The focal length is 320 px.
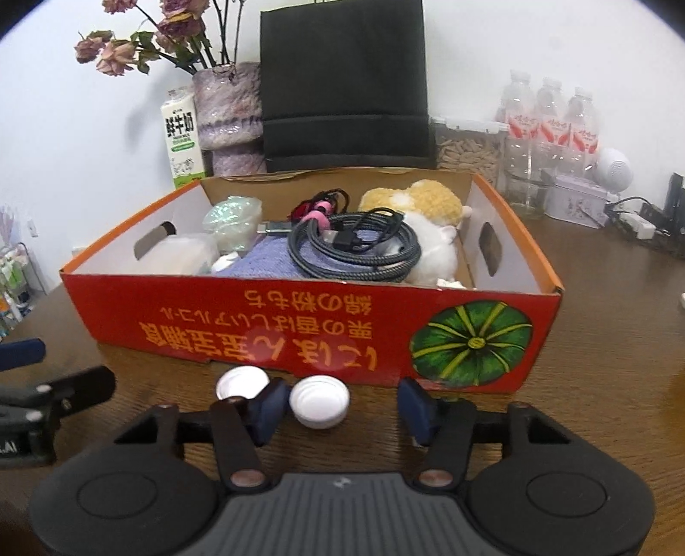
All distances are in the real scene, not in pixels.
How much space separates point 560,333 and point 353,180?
252 mm

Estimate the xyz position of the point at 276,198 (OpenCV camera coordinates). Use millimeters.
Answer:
(-78, -95, 366)

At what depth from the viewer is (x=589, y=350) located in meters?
0.178

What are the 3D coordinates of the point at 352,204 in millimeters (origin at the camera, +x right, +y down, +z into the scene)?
(11, -82, 350)

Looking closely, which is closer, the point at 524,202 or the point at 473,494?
the point at 473,494

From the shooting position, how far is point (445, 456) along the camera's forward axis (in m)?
0.061

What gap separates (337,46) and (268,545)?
513 millimetres

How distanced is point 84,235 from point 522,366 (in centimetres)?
126.7

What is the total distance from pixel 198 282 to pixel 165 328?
5.6cm

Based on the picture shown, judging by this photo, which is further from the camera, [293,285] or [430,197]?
[430,197]

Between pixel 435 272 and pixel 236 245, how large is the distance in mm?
178

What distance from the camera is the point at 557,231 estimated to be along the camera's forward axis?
36.0 cm

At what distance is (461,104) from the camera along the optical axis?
0.475m

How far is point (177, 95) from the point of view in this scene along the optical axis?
0.485m

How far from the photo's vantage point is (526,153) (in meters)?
0.395

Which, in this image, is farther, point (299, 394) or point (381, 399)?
point (381, 399)

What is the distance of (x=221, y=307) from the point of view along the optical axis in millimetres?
154

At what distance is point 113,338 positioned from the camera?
0.667 feet

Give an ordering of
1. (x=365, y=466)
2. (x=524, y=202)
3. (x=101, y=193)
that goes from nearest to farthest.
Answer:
(x=365, y=466)
(x=524, y=202)
(x=101, y=193)

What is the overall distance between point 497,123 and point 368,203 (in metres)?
0.314

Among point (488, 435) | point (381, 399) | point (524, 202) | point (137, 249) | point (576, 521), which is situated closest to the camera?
point (576, 521)

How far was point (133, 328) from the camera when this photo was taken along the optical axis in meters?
0.185

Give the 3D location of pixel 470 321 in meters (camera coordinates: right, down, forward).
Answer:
(0.056, 0.018, 0.132)
